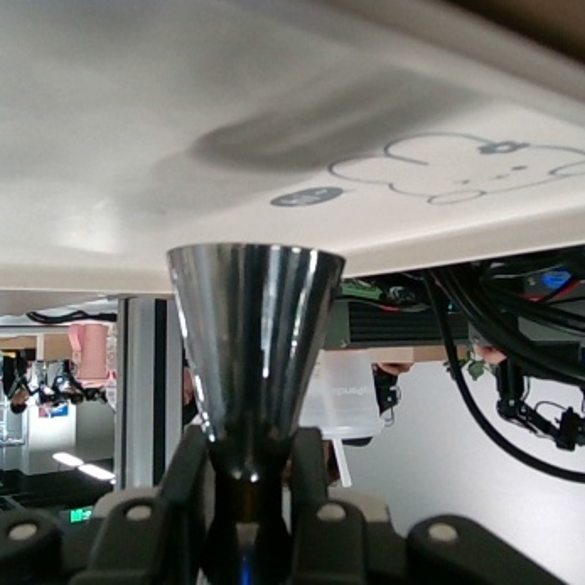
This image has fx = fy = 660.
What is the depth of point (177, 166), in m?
0.15
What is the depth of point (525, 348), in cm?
29.6
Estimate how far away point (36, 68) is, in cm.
9.5
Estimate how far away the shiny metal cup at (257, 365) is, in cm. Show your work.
Real span ≈ 4.9 cm
Opposite edges: (257, 245), (257, 479)
Span in the image = 479 - 245 = 234 px
Depth = focal length · real span / span in the image = 660 · 4.9 / 234 = 13.8 cm
